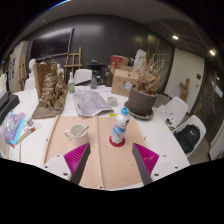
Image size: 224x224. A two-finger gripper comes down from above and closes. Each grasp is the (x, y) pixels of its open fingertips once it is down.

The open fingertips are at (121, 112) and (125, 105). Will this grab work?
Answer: No

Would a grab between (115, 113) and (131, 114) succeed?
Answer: Yes

